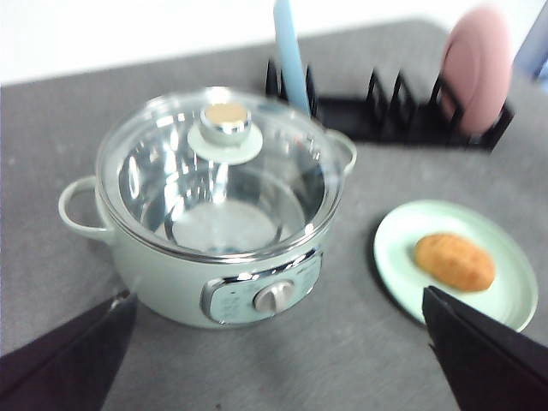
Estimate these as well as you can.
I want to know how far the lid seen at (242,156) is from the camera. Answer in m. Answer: 0.35m.
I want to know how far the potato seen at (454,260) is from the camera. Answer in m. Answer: 0.46m.
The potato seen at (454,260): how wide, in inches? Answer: 2in.
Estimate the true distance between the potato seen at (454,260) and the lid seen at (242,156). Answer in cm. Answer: 28cm.
